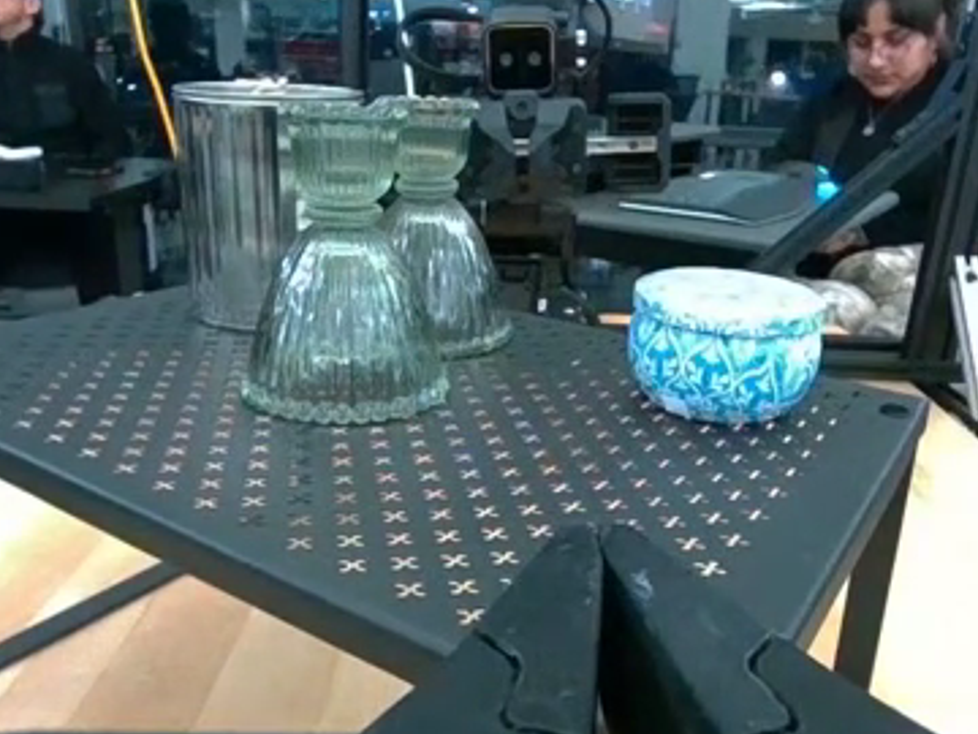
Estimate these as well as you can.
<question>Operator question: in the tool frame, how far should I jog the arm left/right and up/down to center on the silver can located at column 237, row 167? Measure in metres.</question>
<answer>0.115 metres left / 0.027 metres up.</answer>
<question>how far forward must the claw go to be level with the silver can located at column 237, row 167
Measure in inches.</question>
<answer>9.9 inches.</answer>
